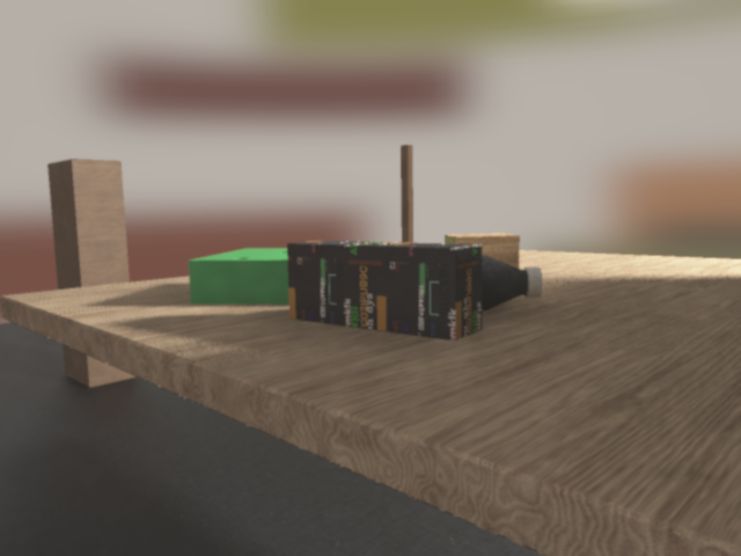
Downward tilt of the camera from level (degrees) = 7
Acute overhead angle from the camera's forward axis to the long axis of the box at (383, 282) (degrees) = 54
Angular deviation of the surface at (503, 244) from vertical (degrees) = 0
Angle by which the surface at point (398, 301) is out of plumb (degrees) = 0
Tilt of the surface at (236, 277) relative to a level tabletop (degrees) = 90
